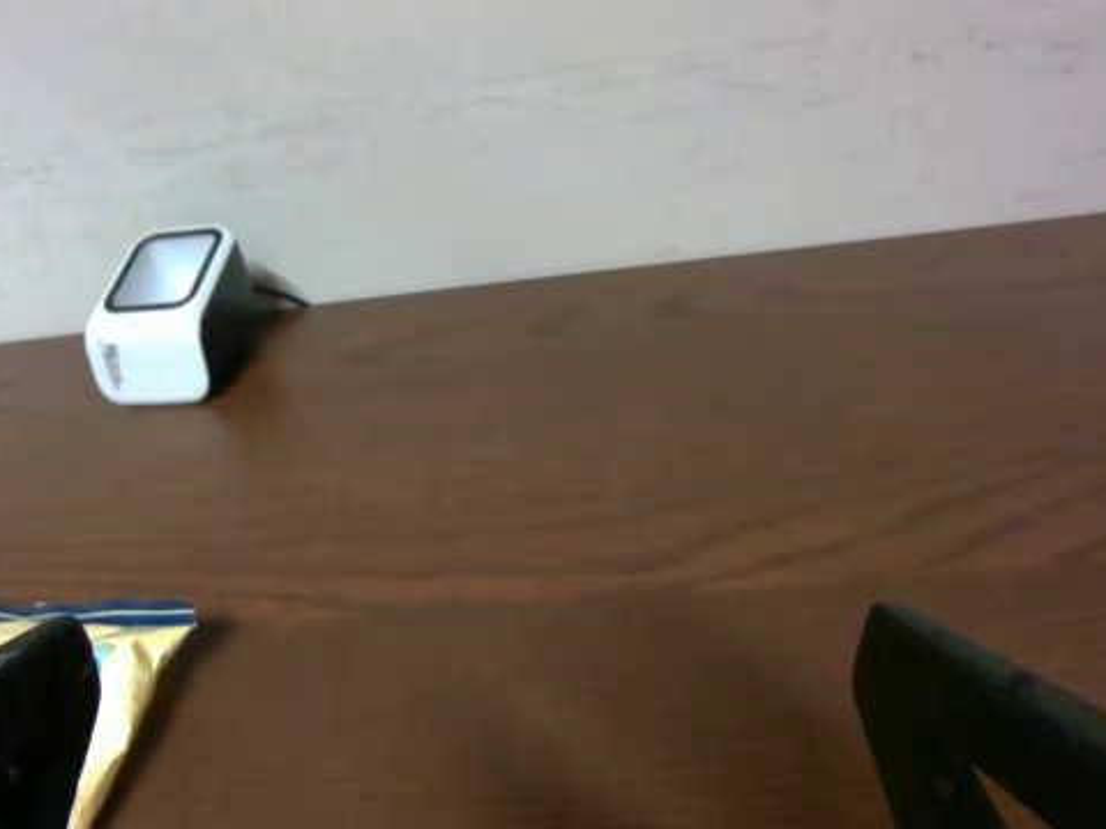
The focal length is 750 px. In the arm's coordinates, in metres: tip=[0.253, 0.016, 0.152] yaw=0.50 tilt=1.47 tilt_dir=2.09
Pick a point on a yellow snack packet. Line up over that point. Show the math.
Yellow snack packet: pixel (139, 629)
Spot straight below the gripper: below the picture
Gap right in the picture ≈ -0.156 m
Gap up in the picture ≈ 0.151 m
Picture right, in the arm's axes = (cos(yaw), sin(yaw)) = (cos(0.50), sin(0.50)) = (0.878, 0.479)
Picture up, in the arm's axes = (-sin(yaw), cos(yaw)) = (-0.479, 0.878)
Move = gap right × picture right + gap up × picture up = -0.156 × (0.878, 0.479) + 0.151 × (-0.479, 0.878) = (-0.209, 0.058) m
Goal = tip + move = (0.253, 0.016) + (-0.209, 0.058) = (0.044, 0.074) m
Distance to move = √((-0.209)² + 0.058²) = 0.217 m
Already lined up (within 0.02 m)? 0.217 ≥ 0.02, so no
